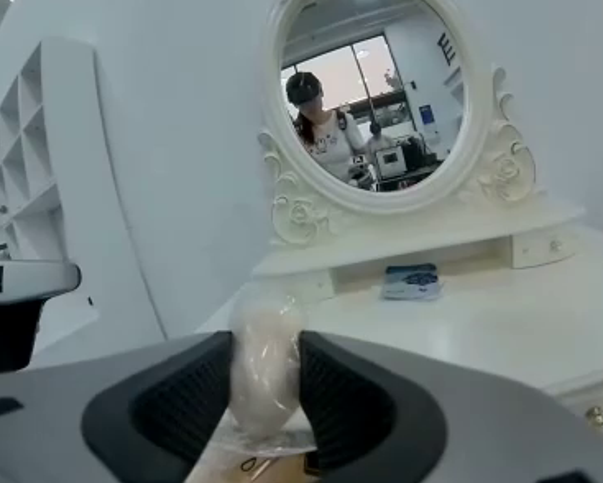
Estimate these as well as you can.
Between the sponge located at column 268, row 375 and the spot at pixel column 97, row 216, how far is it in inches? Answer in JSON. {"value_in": 38.4}
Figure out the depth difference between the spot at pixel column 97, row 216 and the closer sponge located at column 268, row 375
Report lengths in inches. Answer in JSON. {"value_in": 24.6}
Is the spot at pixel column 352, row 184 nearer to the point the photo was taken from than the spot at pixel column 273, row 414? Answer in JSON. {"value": false}
